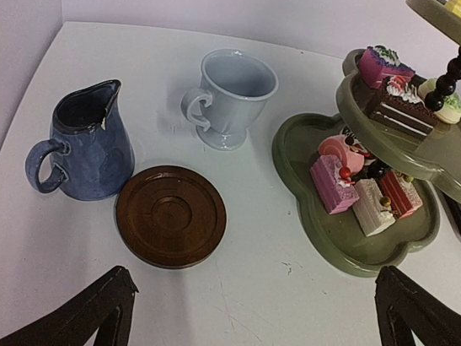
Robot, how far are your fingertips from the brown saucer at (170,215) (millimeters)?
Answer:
approximately 194mm
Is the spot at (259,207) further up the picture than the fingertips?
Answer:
yes
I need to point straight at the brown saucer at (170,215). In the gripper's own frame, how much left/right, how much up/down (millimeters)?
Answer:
left 84mm and down 94mm
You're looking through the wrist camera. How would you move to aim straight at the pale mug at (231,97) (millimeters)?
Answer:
left 25mm and up 6mm
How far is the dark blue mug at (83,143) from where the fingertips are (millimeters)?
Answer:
approximately 193mm
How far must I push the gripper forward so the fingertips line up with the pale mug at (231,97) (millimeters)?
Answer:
approximately 206mm
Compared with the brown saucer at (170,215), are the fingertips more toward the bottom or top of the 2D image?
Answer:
bottom
